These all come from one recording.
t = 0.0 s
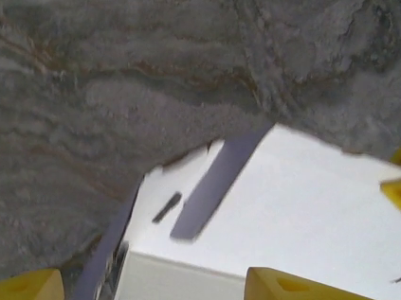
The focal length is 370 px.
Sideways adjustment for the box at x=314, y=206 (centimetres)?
Right 8.6 centimeters.
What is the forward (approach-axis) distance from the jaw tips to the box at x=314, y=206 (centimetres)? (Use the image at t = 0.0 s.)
9.7 centimeters.
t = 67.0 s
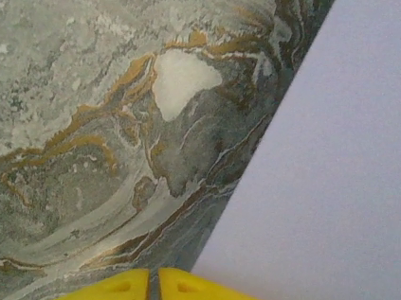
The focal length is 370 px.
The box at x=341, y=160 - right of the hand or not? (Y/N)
Y.
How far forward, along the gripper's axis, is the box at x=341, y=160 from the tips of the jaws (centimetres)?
1.4 centimeters.
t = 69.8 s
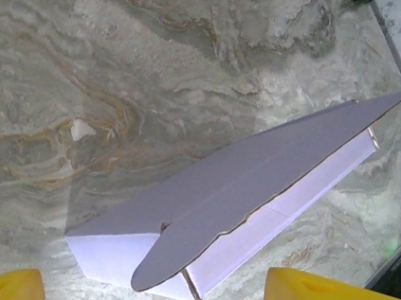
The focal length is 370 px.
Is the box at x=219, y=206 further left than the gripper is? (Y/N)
N.
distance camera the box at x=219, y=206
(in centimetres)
17.2 centimeters.
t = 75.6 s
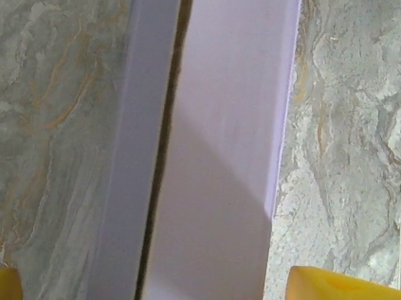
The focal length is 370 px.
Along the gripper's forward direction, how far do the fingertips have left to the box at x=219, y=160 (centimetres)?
0.7 centimeters.
